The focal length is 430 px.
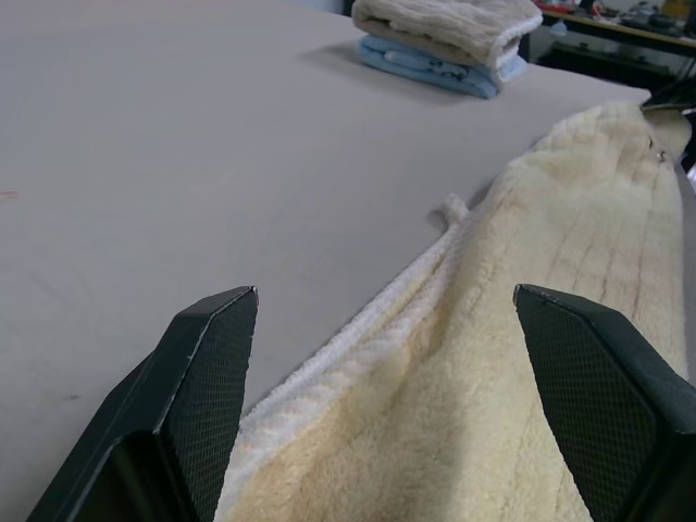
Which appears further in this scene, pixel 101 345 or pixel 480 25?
pixel 480 25

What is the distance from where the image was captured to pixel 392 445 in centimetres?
11.7

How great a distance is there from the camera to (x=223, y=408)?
7.8cm

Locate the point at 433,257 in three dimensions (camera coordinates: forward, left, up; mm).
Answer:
(192, -38, 3)

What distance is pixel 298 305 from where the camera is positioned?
17.2 centimetres

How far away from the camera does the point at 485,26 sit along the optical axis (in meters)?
0.411

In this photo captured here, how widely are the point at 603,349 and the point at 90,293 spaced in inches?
6.65

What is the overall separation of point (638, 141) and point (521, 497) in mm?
330

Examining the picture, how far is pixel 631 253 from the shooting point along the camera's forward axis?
23.4 centimetres

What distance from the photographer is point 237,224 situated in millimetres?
212

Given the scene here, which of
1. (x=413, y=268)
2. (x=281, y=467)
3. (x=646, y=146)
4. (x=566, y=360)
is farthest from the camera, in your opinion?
(x=646, y=146)

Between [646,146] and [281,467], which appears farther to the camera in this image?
[646,146]

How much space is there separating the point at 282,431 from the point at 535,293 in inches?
2.82

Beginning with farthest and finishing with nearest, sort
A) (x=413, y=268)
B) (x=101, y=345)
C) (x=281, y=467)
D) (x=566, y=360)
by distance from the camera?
1. (x=413, y=268)
2. (x=101, y=345)
3. (x=281, y=467)
4. (x=566, y=360)

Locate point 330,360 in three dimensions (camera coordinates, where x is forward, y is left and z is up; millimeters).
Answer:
(140, 6, -31)

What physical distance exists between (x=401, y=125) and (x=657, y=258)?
0.688 ft

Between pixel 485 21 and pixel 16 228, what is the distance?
42.7cm

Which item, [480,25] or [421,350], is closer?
[421,350]

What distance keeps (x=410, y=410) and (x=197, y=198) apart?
160 mm

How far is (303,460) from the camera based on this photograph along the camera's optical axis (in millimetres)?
110

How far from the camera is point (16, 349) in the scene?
14.0 cm

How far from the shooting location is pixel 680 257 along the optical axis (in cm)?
24.1

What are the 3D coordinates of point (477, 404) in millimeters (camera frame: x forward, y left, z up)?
(125, -38, -41)
